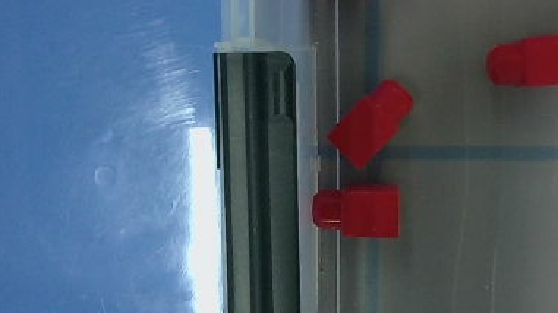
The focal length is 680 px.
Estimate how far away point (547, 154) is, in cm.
46.4
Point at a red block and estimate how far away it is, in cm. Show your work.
Location: (366, 127)
Edges: (342, 154), (403, 89)
Span in the image = √((403 − 342)² + (154 − 89)²) = 89 px
Physical span ≈ 5.7 cm
Distance from the camera = focal length × physical span ÷ span in the image = 680 × 5.7 ÷ 89 = 43.6 cm
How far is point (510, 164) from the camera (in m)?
0.465
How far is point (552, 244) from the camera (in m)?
0.470
